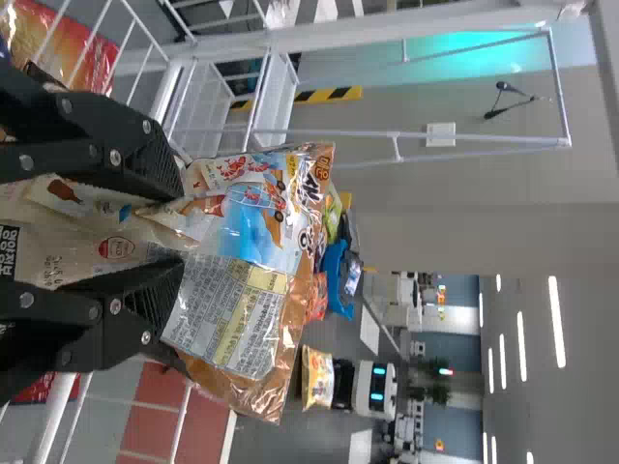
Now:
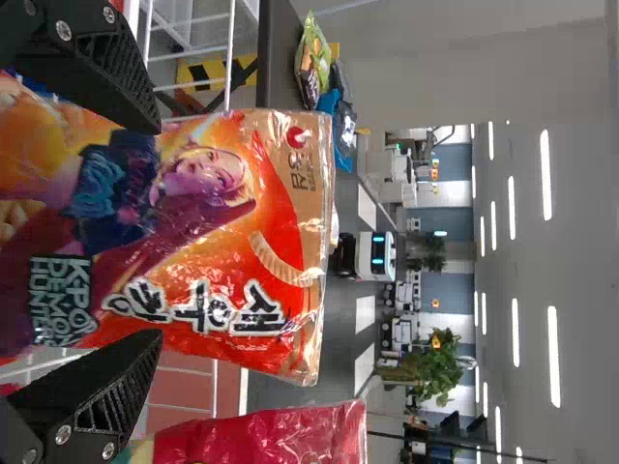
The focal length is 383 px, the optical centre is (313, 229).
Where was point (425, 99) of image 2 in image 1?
[432, 249]
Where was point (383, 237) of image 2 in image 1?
[384, 369]
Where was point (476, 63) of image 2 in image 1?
[484, 225]
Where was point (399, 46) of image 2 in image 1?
[409, 203]
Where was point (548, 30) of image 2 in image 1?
[554, 206]
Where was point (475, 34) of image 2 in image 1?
[483, 201]
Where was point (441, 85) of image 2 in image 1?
[449, 239]
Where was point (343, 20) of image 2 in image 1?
[356, 173]
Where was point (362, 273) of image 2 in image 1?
[358, 407]
